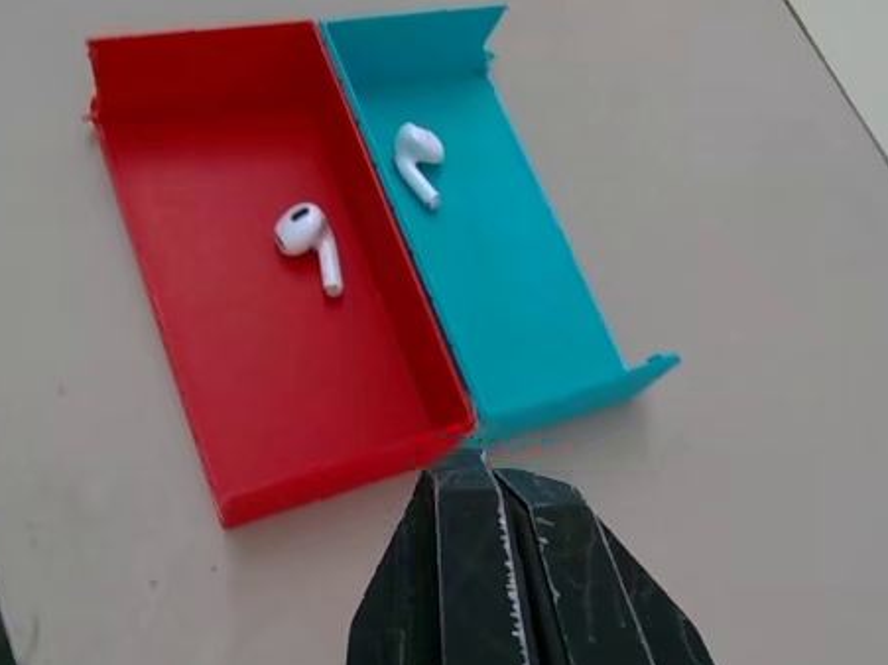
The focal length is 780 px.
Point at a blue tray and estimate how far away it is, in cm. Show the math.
Position in the image: (536, 286)
Edge pixels: (428, 11), (586, 413)
Apparent span = sqrt((586 - 428)^2 + (413 - 11)^2) = 432 px
Real span ≈ 15.7 cm
Distance = focal length * real span / apparent span = 780 * 15.7 / 432 = 28.3 cm
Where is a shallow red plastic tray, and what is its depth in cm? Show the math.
Position in the image: (317, 394)
Edge pixels: (148, 288), (388, 211)
Apparent span = sqrt((388 - 148)^2 + (288 - 211)^2) = 252 px
Real span ≈ 8.0 cm
Distance = focal length * real span / apparent span = 780 * 8.0 / 252 = 24.8 cm
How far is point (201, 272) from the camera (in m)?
0.252
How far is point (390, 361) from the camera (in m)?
0.257
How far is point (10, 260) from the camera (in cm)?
24.0
